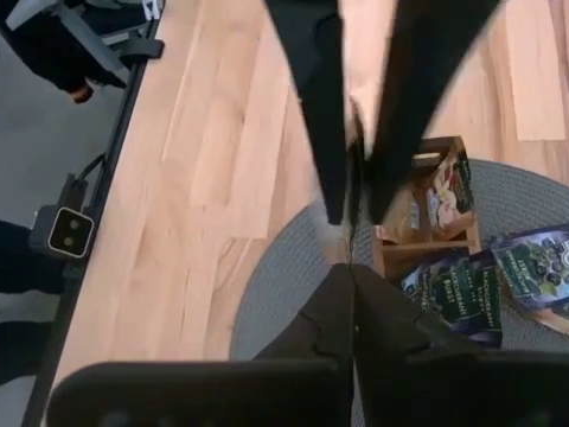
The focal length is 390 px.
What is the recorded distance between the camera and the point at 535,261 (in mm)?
288

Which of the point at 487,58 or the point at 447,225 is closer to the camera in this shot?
the point at 447,225

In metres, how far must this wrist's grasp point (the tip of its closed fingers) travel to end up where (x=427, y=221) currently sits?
0.22

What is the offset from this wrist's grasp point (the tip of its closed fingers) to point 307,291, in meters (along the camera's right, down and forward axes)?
(0.002, 0.050, 0.234)

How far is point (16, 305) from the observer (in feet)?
4.44

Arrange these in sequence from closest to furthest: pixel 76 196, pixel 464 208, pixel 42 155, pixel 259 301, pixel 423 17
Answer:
pixel 423 17, pixel 464 208, pixel 259 301, pixel 76 196, pixel 42 155

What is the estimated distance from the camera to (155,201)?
423 millimetres

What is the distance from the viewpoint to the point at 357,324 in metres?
0.09

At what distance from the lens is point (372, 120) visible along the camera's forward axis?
0.39m

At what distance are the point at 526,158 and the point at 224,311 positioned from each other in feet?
1.01

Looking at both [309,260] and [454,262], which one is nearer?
[454,262]

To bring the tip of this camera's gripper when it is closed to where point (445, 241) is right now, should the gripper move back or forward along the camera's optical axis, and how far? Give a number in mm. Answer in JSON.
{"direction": "forward", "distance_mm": 173}

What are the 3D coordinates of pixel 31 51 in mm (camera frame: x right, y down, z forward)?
(-787, -506, 1254)

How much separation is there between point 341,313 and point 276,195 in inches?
12.44

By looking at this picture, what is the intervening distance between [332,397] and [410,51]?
0.247 ft

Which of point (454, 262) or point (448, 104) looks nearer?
point (454, 262)

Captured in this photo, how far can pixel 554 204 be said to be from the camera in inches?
12.18

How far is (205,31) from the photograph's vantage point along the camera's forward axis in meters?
0.50

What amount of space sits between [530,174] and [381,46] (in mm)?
209

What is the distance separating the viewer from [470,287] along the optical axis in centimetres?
25.6

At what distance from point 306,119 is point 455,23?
0.126 ft

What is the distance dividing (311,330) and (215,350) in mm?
305

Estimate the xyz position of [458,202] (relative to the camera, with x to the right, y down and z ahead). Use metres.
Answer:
(0.130, -0.008, 0.277)

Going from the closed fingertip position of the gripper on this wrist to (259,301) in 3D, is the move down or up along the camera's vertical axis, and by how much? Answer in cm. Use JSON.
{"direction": "down", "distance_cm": 6.1}

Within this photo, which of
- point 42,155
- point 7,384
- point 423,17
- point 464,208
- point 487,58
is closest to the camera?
point 423,17

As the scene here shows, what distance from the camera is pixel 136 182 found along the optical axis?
43.9 cm

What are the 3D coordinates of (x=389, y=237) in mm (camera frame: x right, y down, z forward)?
(78, 18, 281)
